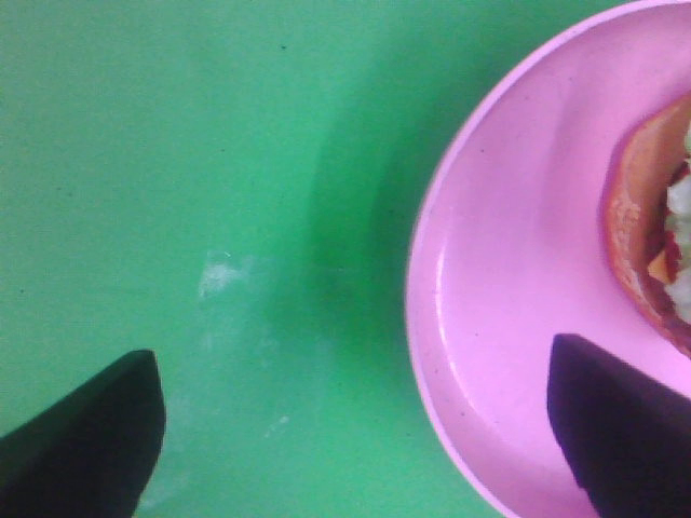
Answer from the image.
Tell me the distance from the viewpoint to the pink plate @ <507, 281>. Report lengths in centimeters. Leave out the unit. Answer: 21.7
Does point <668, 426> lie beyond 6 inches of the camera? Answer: no
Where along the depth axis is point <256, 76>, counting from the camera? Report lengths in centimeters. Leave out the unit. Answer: 19.6
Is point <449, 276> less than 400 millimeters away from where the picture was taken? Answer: yes
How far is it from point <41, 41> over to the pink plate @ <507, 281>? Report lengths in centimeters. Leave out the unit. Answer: 19.1
